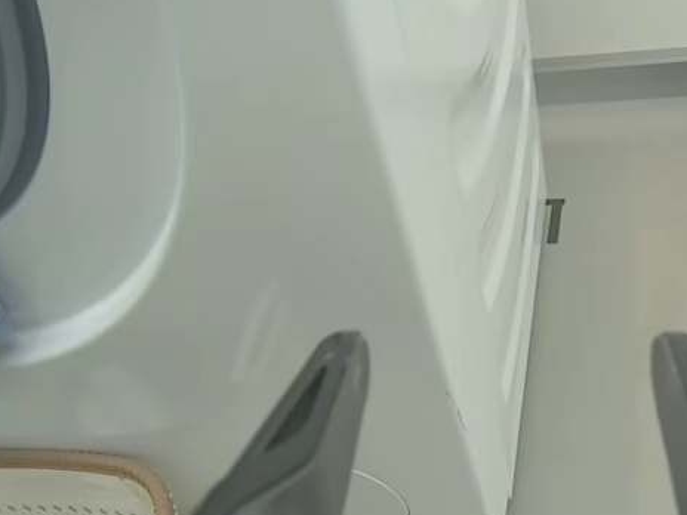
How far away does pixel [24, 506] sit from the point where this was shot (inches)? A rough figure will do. about 21 in
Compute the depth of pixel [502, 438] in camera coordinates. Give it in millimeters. about 485 mm
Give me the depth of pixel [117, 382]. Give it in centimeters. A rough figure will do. about 43 cm
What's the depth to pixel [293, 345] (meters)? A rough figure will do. about 0.37 m
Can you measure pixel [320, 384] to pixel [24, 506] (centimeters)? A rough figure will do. about 51 cm
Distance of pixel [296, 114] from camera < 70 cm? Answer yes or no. yes
